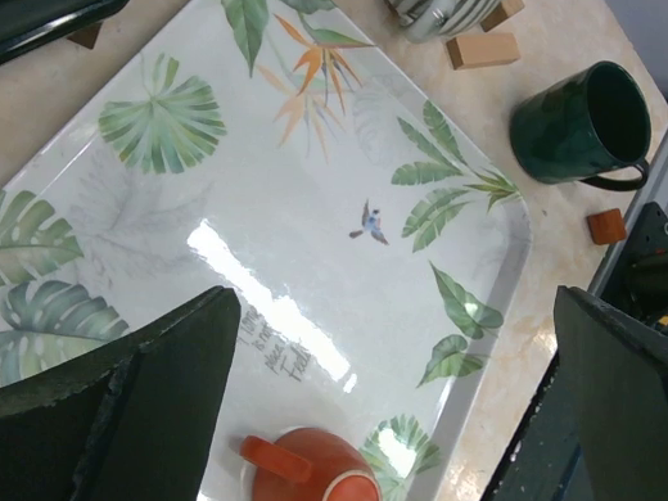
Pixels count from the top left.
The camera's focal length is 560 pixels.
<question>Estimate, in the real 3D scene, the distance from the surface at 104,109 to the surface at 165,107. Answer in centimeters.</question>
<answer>Just about 3.4 cm.</answer>
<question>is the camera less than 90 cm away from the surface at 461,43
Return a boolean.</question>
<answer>True</answer>
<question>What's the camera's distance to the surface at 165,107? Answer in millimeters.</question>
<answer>I'd estimate 331 mm.</answer>
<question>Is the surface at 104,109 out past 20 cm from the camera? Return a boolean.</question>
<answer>True</answer>
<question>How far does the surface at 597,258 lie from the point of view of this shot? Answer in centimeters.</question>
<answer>51.5 cm.</answer>
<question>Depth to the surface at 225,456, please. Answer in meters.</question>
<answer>Estimated at 0.317 m.</answer>
